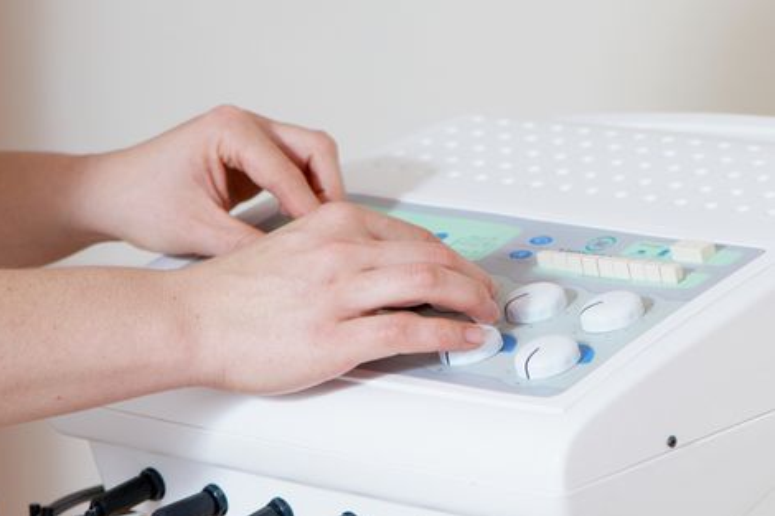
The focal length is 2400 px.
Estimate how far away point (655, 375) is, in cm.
131.2
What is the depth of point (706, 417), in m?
1.34
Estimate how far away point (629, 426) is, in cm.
129.7
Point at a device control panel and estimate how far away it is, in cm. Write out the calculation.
Location: (556, 294)
Endpoints: (269, 225), (759, 254)
Apparent span = sqrt((759 - 269)^2 + (254 - 225)^2) = 491 px
Physical span: about 29.0 cm
Depth = focal length * physical span / apparent span = 2400 * 29.0 / 491 = 141.8 cm
